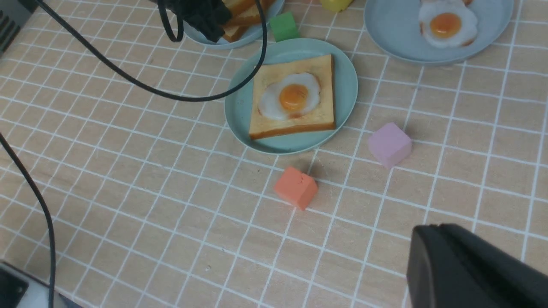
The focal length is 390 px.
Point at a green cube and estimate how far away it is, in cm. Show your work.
Location: (284, 30)
Endpoints: (272, 32), (295, 23)
Apparent span = √((295 - 272)² + (32 - 23)²) = 25 px
True span ≈ 3.6 cm
Depth = focal length · true span / apparent span = 390 · 3.6 / 25 = 56.2 cm
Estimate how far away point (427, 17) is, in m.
0.527
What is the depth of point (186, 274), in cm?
48.5
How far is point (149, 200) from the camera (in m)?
0.550
